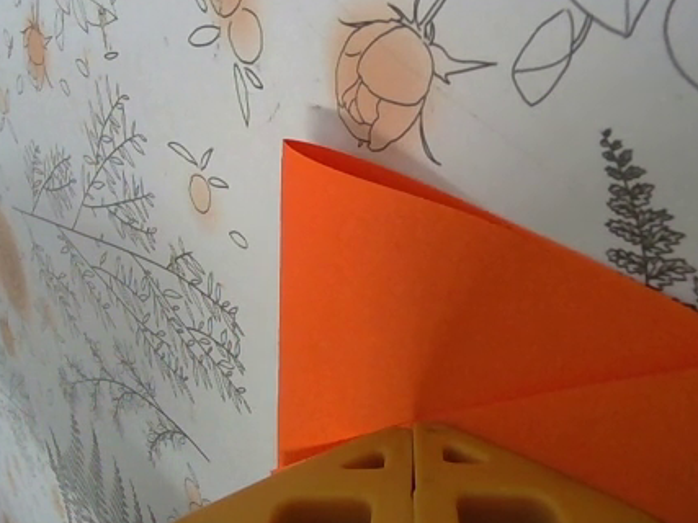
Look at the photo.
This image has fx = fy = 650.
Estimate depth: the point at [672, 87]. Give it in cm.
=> Around 5.4 centimetres.
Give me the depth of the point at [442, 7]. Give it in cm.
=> Approximately 7.2 centimetres.
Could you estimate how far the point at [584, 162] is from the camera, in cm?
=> 6.3 centimetres from the camera.
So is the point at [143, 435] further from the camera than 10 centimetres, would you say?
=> Yes.
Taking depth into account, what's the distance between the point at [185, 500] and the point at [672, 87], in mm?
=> 168 millimetres or so.
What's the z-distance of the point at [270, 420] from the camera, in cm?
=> That's 13.1 centimetres.
